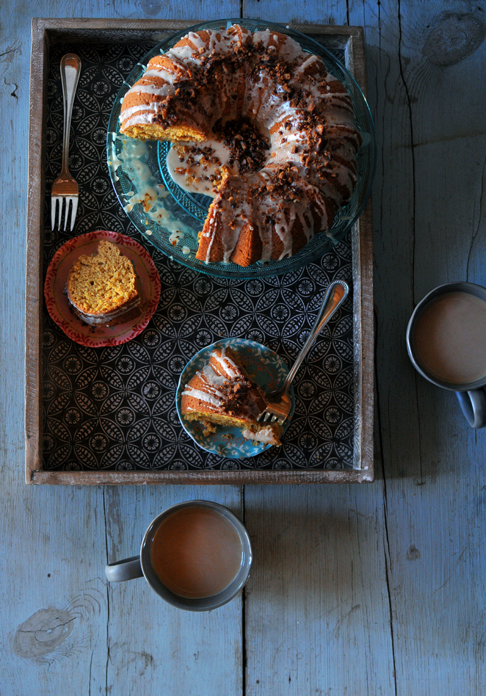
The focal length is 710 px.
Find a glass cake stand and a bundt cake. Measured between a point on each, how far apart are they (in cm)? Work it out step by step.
Glass cake stand: pixel (190, 210), depth ≈ 68.2 cm
Bundt cake: pixel (255, 133), depth ≈ 68.3 cm
Gap across the image ≈ 9.8 cm
Depth gap = 68.3 - 68.2 = 0.1 cm
Straight-line distance = √(gap across the image² + depth gap²) = √(9.8² + 0.1²) = 9.8 cm
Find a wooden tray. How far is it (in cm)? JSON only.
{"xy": [35, 269], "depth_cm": 68.6}
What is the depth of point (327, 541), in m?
0.742
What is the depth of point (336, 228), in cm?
69.0
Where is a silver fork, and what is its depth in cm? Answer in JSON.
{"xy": [65, 178], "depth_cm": 70.6}
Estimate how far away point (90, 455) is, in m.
0.705
